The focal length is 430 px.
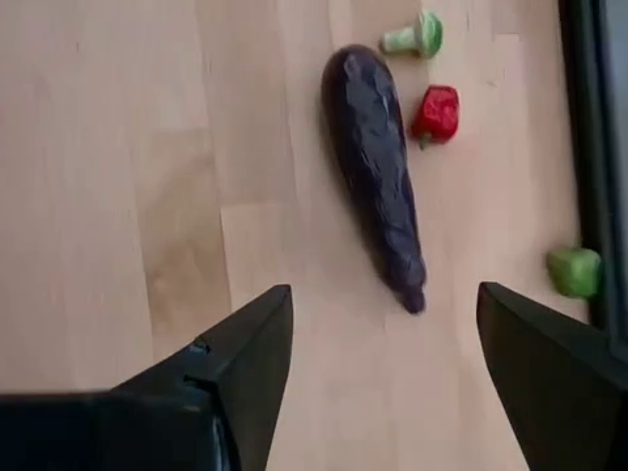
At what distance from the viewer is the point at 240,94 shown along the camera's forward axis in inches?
10.22

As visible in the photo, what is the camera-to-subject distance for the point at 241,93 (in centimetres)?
26.0

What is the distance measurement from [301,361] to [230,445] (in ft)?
0.67

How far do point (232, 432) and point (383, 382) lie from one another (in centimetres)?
22.2

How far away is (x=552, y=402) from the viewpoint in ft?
0.23

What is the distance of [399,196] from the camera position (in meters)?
0.24

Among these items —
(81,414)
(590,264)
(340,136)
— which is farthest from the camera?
(590,264)

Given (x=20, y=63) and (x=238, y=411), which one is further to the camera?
(x=20, y=63)

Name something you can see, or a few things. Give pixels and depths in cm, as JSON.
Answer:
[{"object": "purple eggplant", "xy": [376, 170], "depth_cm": 23.3}]

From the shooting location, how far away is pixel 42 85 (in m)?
0.25

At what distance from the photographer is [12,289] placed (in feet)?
0.81

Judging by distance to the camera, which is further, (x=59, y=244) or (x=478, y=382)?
(x=478, y=382)

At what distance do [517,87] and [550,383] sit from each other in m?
0.26

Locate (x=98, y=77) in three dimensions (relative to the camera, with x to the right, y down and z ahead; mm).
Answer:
(-124, -91, 251)

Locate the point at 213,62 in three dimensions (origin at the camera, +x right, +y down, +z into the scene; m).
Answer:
(-0.060, -0.104, 0.258)

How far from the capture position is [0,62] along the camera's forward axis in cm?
24.5

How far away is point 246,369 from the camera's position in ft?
0.24

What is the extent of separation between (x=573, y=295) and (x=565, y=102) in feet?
0.43
